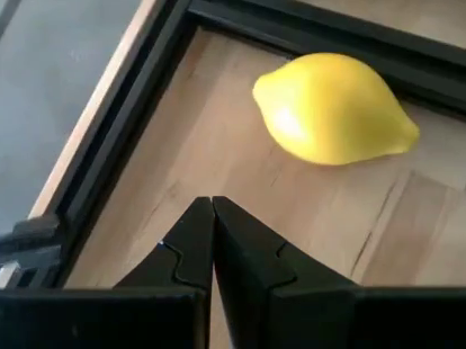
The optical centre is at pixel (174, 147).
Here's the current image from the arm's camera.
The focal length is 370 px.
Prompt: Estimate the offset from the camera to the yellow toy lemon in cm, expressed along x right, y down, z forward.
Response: (5.6, -0.9, 13.1)

